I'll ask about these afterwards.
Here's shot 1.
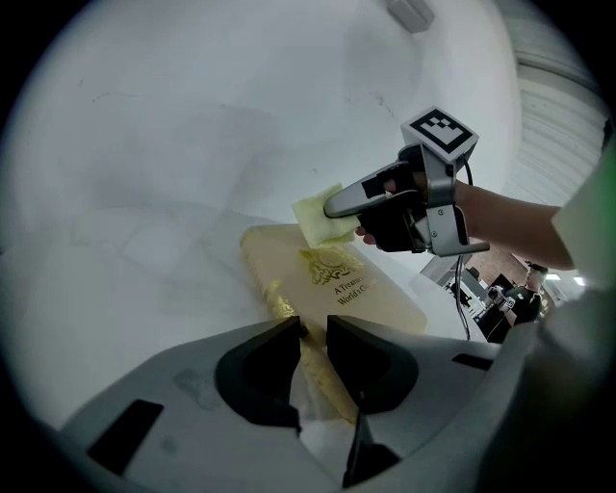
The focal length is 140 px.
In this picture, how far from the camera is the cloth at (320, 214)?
The depth is 18.4 centimetres.
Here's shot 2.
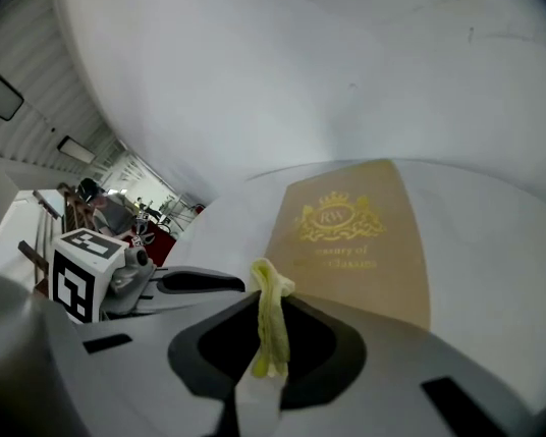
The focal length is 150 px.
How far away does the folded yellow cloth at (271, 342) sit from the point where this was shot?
It's roughly 8.8 centimetres from the lens.
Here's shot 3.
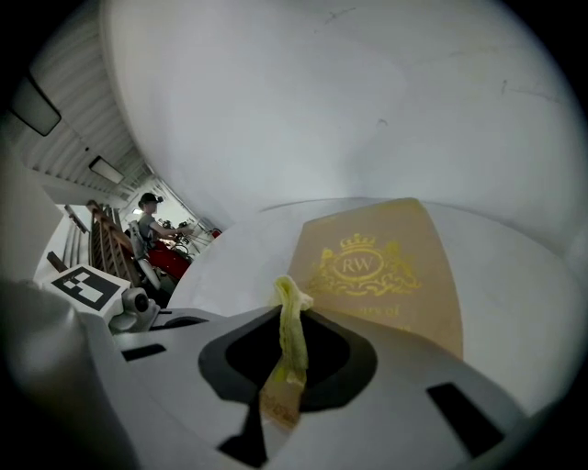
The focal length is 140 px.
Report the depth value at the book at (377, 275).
10.5 centimetres, roughly.
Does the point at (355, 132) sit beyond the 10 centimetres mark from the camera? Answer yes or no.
yes
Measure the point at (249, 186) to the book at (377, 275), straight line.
~45.4 centimetres
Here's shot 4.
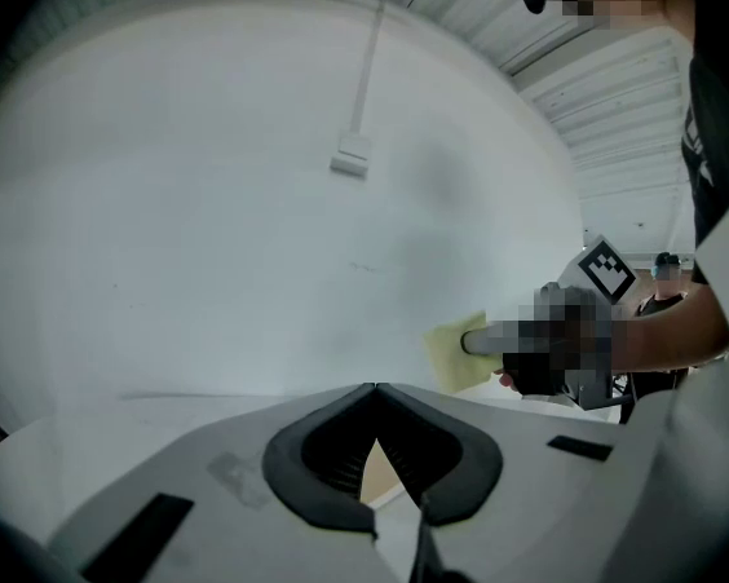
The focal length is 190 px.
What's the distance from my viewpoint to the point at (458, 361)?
The camera is 17.7 centimetres from the point at (458, 361).
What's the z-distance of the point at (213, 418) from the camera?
27.2 centimetres or so.
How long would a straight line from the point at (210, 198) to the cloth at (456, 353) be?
Close to 50.2 centimetres.
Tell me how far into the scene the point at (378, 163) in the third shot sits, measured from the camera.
It's roughly 17.3 centimetres from the lens.
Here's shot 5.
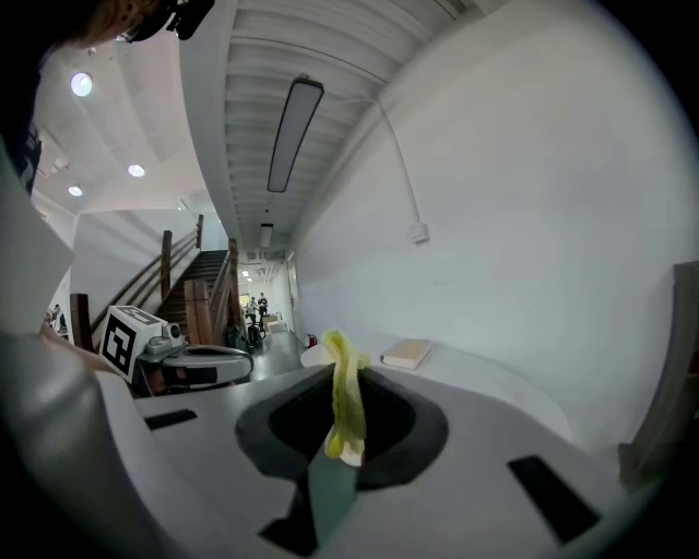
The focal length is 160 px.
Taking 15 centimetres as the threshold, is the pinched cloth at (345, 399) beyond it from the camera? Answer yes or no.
no
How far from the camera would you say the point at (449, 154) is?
It's 57.4 centimetres away.
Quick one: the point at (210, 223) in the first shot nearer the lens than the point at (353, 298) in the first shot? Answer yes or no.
no
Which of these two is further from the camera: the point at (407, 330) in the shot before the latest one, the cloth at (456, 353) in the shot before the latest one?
The point at (407, 330) in the shot before the latest one is further.
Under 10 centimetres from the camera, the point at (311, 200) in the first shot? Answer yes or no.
no
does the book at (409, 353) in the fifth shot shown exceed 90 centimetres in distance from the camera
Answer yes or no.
no
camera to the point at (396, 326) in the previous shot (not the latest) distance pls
Its depth is about 47.8 centimetres.
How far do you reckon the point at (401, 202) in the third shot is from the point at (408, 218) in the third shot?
The distance is about 2.6 centimetres.
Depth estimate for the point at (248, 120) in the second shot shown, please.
It's about 31.1 centimetres away.
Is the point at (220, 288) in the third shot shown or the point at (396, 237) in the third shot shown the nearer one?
The point at (396, 237) in the third shot shown sits closer.
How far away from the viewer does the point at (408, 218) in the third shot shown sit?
12.0 centimetres from the camera.
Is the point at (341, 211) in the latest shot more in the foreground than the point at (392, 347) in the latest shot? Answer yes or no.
no
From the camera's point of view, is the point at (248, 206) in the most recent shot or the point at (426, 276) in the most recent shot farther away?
I think the point at (248, 206) in the most recent shot.
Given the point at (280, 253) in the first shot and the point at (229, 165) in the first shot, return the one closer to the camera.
The point at (280, 253) in the first shot sits closer.
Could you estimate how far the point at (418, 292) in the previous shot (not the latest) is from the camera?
Approximately 49.4 centimetres.
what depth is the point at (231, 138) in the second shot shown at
It's 40.0 centimetres away.
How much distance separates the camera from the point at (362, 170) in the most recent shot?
The point at (362, 170) in the most recent shot sits about 115.6 centimetres away.
